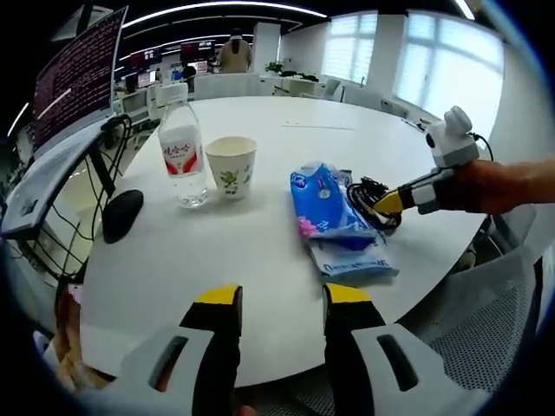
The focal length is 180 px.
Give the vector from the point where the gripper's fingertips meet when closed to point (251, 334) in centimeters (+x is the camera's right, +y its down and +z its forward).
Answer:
(-2.8, 7.1, 1.6)

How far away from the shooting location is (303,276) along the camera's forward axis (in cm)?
19.4

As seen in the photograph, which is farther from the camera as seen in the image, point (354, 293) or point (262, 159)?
point (262, 159)

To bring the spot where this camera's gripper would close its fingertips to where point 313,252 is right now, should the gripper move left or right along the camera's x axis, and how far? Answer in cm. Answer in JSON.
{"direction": "right", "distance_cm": 3.7}

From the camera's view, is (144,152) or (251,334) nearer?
(251,334)

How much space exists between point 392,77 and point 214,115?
120.31 inches

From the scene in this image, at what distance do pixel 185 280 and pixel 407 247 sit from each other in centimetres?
31.0

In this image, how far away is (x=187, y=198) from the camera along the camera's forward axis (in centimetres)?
23.6

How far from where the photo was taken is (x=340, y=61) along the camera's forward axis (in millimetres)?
2965

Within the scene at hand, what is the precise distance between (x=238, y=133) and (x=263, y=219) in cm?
33.3

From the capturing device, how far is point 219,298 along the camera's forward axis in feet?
0.289

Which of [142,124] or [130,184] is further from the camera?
[142,124]

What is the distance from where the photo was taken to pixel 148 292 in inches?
5.87

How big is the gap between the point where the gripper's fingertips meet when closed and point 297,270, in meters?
0.079

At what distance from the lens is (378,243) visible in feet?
0.726

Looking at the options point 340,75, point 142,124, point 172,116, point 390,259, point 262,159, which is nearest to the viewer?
point 172,116

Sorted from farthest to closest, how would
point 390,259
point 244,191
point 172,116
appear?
1. point 244,191
2. point 390,259
3. point 172,116

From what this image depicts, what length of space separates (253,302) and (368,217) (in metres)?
0.200

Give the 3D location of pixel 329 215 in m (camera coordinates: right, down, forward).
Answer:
(0.060, 0.011, 0.234)

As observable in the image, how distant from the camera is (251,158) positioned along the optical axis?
0.235m

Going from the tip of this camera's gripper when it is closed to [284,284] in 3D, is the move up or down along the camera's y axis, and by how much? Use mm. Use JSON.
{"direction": "down", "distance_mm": 34}

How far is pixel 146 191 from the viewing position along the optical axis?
26.8 cm

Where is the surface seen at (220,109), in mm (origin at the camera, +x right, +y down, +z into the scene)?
(-271, -423, 685)

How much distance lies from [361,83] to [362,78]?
11.8cm

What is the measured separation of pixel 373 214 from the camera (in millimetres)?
254

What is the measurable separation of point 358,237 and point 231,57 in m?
2.905

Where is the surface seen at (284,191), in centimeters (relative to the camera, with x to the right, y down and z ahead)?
(0.2, -2.4, 29.8)
